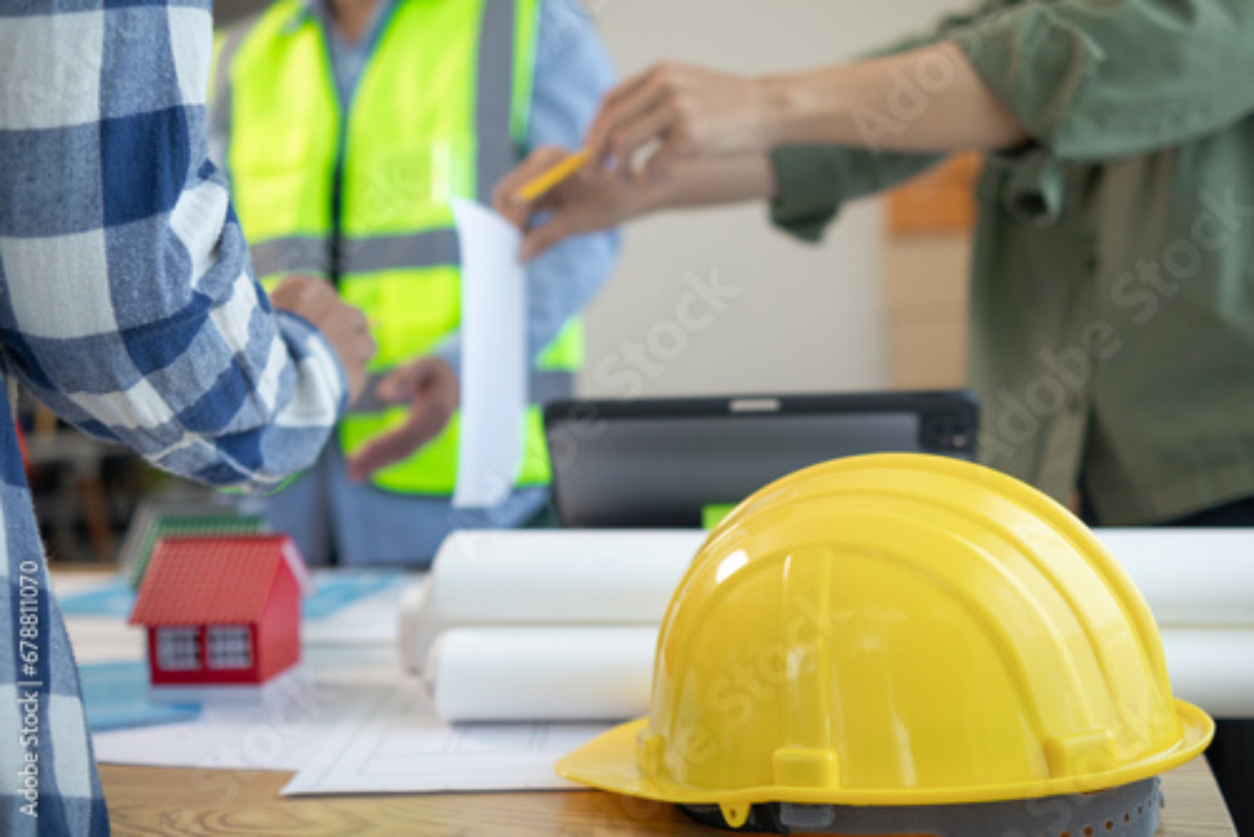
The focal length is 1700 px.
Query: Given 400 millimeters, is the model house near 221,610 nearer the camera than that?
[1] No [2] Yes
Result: [1]
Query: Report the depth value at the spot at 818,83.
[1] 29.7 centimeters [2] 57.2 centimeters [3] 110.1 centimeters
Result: [3]
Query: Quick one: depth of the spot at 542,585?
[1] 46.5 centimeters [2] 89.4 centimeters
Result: [2]
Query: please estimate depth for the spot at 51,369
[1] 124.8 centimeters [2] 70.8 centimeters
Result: [2]
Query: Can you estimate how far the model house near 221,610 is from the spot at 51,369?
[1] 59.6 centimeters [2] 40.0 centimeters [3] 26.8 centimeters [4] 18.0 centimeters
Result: [3]
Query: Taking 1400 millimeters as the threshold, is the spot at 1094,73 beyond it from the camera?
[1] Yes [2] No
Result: [2]
